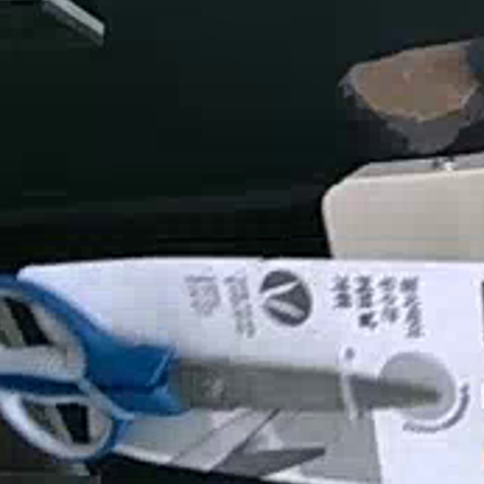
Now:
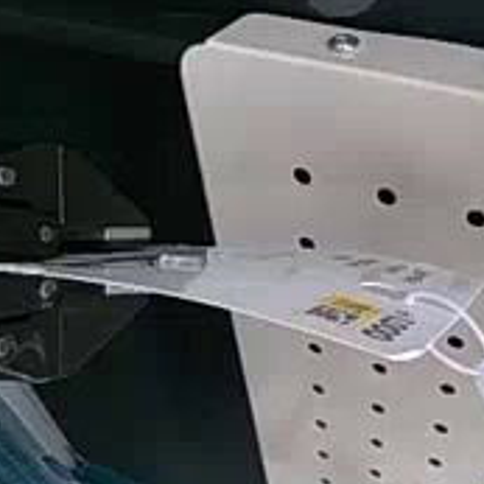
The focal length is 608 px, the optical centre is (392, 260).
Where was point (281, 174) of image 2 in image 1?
hidden
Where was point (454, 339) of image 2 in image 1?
out of view
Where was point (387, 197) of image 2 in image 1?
out of view
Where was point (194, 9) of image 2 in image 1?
[320, 175]
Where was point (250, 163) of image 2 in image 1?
hidden
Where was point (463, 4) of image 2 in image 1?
out of view
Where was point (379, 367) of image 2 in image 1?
out of view
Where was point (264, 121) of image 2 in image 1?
[390, 233]
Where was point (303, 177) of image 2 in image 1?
hidden
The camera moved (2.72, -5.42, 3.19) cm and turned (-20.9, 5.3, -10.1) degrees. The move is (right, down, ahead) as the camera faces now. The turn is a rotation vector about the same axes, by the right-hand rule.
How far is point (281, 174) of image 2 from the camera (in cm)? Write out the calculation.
In image 1: hidden, so can't triangulate
Estimated depth: about 20.1 cm
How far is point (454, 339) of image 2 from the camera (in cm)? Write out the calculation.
In image 1: out of view, so can't triangulate
Estimated depth: about 22.8 cm
